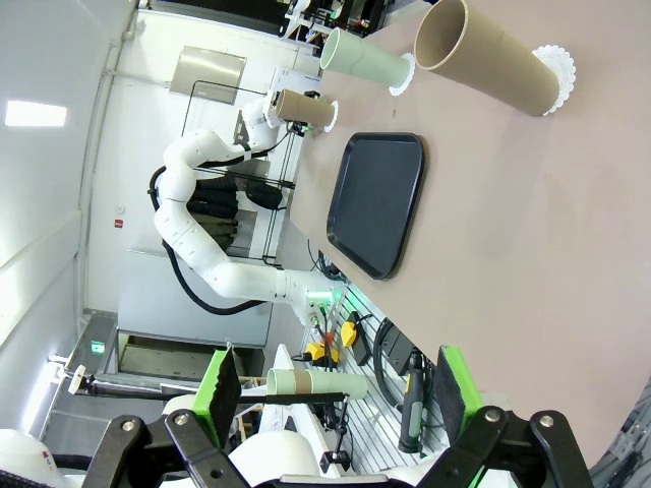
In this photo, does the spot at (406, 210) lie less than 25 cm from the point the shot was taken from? no
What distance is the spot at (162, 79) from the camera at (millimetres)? 3737 mm
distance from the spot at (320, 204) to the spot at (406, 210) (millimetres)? 431 mm
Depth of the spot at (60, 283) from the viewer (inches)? 133.7 in
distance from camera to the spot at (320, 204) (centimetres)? 100.5 cm
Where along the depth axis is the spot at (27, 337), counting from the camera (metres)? 2.594 m
